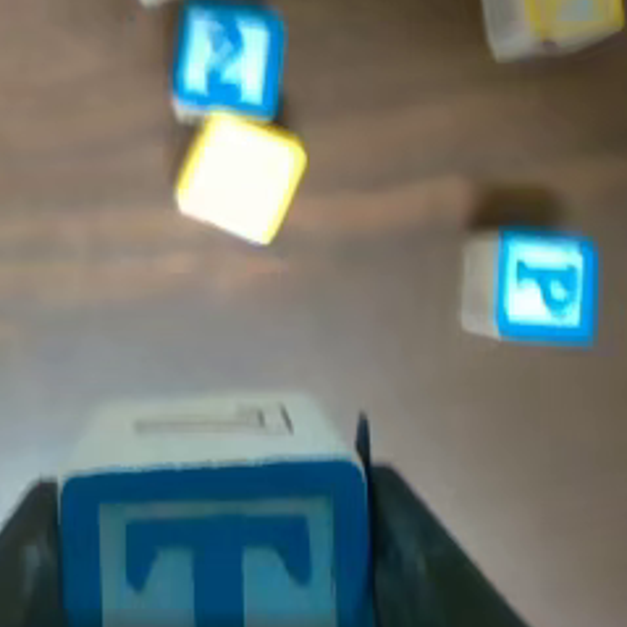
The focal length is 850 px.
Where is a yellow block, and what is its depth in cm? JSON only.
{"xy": [242, 171], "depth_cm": 25.1}
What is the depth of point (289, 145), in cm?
25.2
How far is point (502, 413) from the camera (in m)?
0.28
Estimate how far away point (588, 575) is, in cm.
28.6
